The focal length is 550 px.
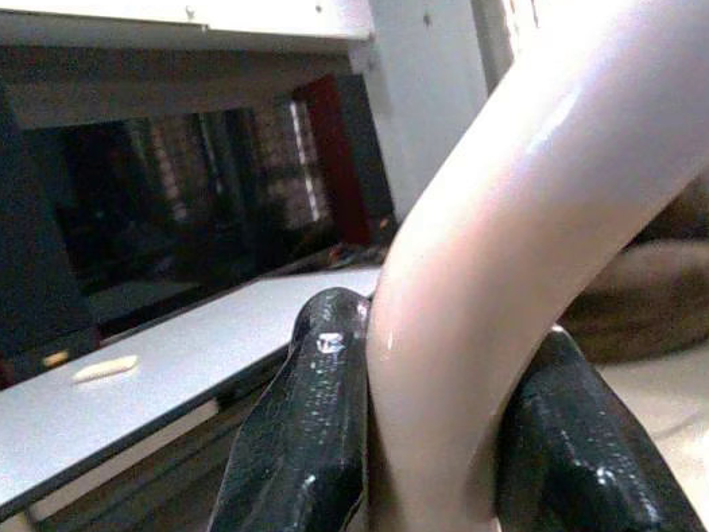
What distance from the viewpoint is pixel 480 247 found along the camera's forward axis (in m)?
0.058

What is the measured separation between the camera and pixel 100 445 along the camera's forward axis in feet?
2.536

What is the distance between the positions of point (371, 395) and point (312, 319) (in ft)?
0.052

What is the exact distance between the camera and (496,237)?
0.058 m

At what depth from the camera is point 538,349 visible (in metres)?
0.068

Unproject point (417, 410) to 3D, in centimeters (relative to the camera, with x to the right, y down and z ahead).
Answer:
(0.7, 1.7, 6.5)

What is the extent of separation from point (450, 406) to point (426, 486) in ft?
0.039

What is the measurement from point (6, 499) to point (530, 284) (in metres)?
0.848

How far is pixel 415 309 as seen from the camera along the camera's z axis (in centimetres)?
6.1

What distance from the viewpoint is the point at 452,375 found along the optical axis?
0.063 metres

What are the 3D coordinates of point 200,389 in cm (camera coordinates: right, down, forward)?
(-23.6, 19.0, 85.0)

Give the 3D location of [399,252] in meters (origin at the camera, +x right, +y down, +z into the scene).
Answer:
(0.005, -0.002, 0.065)

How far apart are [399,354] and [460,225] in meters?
0.016

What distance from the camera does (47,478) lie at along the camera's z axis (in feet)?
2.387

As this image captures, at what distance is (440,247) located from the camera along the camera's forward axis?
60mm

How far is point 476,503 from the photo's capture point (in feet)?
0.230
